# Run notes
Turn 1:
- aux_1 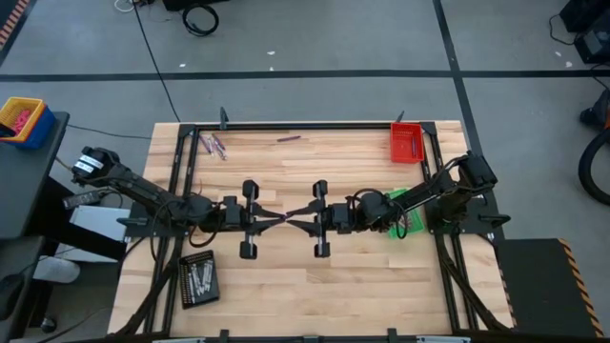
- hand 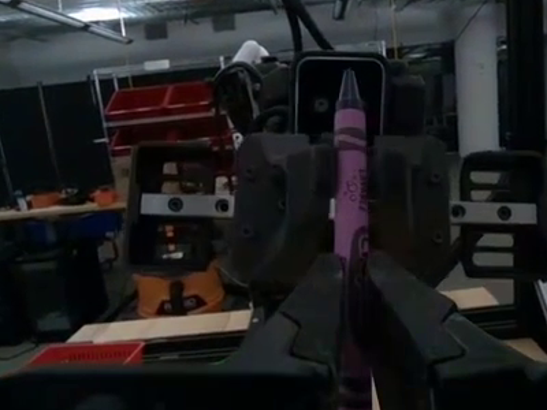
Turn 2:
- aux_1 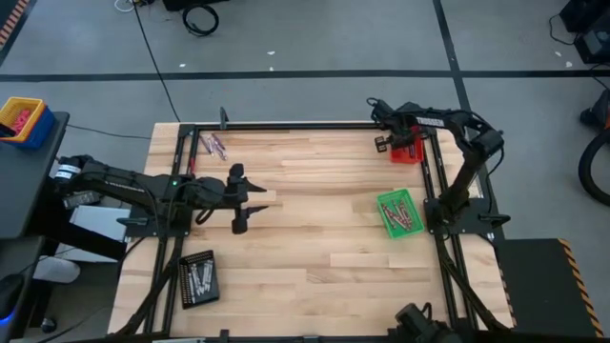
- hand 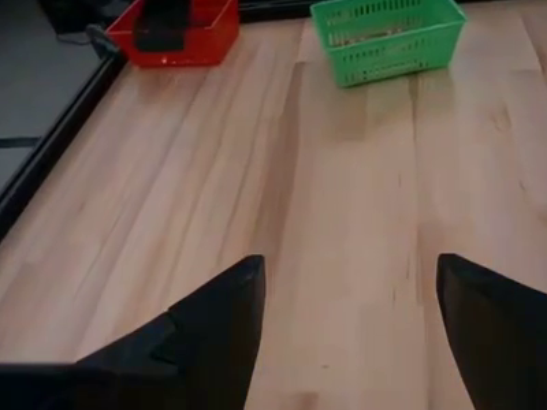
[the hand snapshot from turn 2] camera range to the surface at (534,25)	0.50 metres.
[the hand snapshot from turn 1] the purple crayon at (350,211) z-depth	0.10 metres.
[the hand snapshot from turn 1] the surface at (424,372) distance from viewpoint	0.06 metres.
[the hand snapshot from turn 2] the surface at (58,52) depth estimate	2.71 metres.
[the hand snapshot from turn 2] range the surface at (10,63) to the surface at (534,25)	2.96 metres.
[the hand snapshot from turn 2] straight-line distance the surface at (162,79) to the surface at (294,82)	0.18 metres.
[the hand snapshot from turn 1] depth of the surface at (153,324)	0.82 metres.
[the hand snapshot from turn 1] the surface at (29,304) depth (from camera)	2.73 metres.
